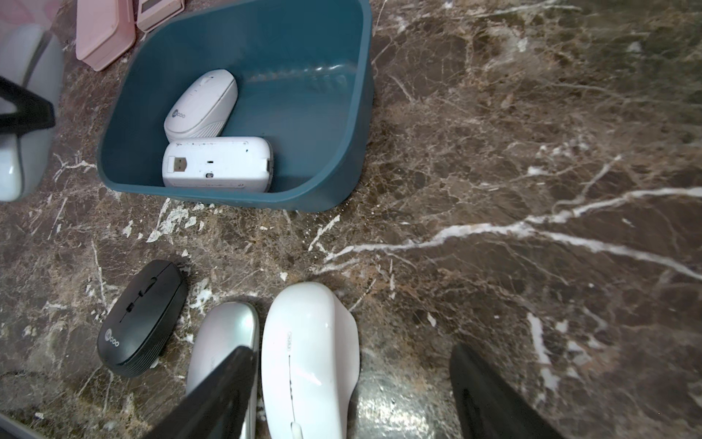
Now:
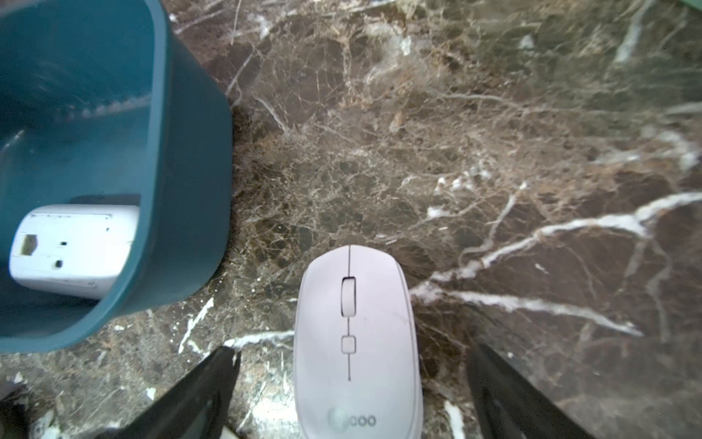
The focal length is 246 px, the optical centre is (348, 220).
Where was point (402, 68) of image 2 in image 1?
[517, 61]
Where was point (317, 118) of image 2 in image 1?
[439, 93]
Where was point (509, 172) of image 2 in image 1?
[606, 146]
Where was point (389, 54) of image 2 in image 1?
[507, 50]
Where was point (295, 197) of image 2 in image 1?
[415, 150]
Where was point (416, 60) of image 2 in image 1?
[531, 56]
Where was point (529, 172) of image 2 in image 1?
[624, 147]
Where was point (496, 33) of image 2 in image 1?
[606, 39]
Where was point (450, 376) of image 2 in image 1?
[534, 295]
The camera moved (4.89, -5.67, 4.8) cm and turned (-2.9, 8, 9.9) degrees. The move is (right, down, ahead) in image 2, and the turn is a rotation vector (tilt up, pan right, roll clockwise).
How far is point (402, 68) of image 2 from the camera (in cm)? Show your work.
Same point in image 1: (517, 61)
Lens distortion: small, but non-square pixels can throw off triangulation
Depth ≈ 15.3 cm
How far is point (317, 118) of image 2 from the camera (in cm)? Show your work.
Same point in image 1: (439, 93)
Lens distortion: small, but non-square pixels can throw off triangulation
Depth ≈ 16.0 cm
